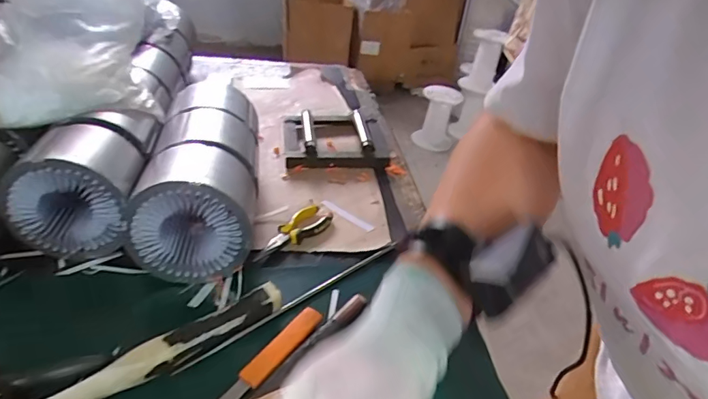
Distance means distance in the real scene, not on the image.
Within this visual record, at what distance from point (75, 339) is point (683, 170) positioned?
65.7cm

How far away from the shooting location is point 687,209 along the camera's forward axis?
217 millimetres

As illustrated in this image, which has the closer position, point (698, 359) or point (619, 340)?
point (698, 359)

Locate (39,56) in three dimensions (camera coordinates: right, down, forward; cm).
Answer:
(-48.0, -21.7, 72.2)

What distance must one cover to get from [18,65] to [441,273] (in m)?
0.71

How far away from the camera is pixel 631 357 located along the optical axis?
29.1 cm

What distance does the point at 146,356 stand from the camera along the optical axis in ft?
1.70

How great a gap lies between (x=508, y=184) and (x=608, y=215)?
8.5cm

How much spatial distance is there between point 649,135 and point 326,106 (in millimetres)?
997

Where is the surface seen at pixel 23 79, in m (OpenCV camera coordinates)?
(-0.473, -0.171, 0.677)

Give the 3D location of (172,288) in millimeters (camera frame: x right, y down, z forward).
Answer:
(-248, 122, 647)

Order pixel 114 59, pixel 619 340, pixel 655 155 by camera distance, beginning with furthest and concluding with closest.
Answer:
pixel 114 59 → pixel 619 340 → pixel 655 155

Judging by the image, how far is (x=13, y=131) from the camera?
2.239 feet

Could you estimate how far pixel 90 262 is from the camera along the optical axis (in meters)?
0.67

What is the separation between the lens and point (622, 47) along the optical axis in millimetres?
240

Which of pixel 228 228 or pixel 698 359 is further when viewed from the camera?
pixel 228 228

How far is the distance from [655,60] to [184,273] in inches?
22.88

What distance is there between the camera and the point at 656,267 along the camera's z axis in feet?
0.79

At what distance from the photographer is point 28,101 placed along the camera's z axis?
0.70 m

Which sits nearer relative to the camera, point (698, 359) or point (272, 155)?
point (698, 359)

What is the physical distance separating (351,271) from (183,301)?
234 mm

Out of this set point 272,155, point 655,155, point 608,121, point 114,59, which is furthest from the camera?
point 272,155

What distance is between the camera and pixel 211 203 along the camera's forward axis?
59.1 centimetres
